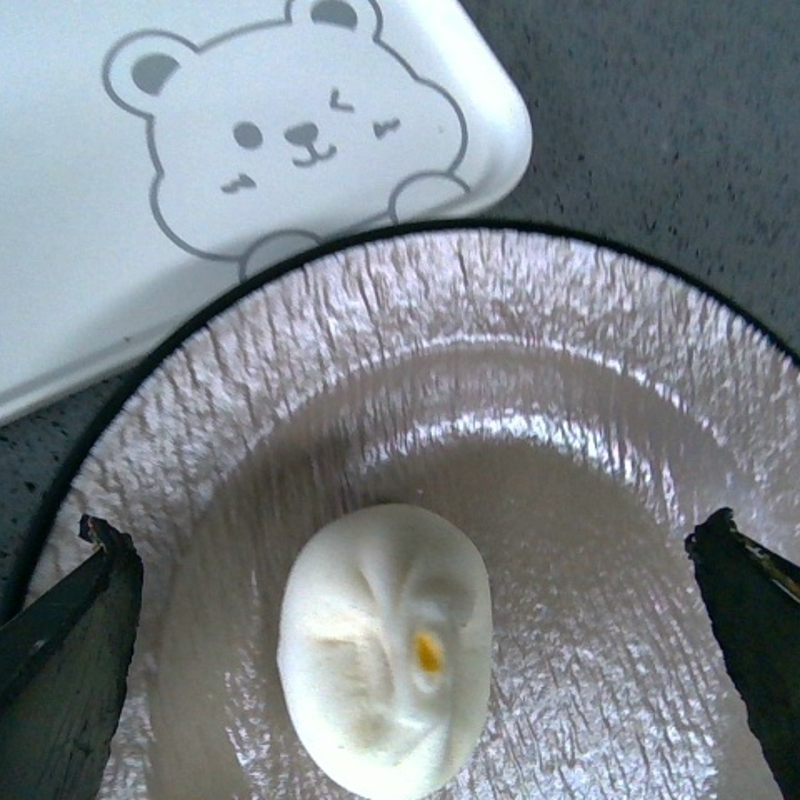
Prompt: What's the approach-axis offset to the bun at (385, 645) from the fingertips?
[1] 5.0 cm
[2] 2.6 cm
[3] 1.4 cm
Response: [3]

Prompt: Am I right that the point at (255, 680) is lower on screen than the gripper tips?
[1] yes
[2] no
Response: [1]

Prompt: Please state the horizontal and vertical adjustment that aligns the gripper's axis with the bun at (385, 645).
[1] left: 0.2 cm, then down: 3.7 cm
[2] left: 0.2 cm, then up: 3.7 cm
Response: [1]

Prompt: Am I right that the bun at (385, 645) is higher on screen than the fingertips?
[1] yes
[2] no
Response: [2]

